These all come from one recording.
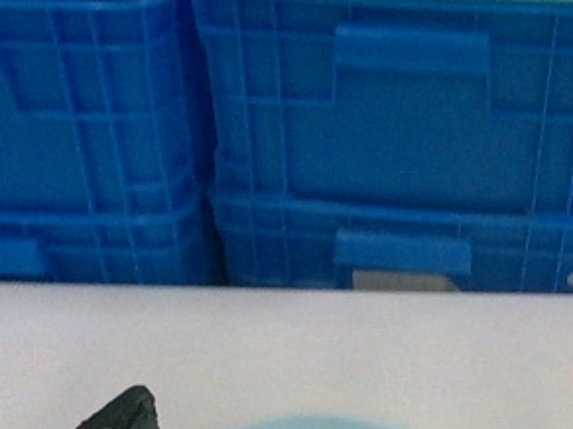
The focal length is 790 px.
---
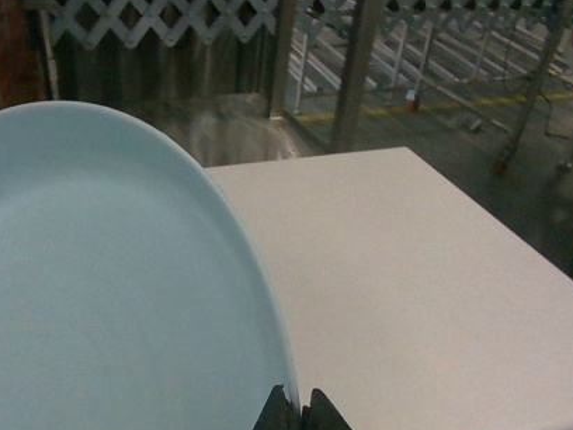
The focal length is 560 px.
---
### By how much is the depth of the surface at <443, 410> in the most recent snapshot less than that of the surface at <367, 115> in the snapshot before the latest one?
10.0cm.

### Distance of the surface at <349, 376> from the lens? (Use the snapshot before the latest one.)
50.1cm.

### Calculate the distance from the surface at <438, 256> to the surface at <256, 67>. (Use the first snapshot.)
19.0cm.

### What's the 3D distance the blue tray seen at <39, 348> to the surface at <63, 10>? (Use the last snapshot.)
142.2cm.

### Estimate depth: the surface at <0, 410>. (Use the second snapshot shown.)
14.8cm.

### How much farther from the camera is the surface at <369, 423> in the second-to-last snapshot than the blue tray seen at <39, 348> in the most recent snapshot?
28.6cm.

